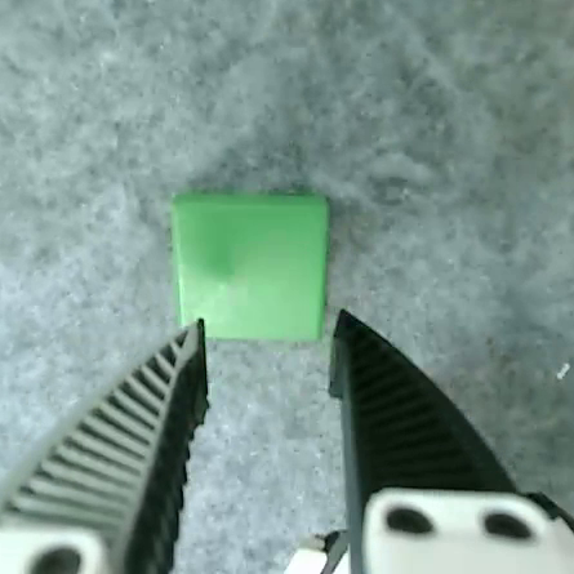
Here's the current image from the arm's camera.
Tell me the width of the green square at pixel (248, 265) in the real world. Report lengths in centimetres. 3.6 centimetres
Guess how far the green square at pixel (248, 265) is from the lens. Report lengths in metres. 0.137 metres
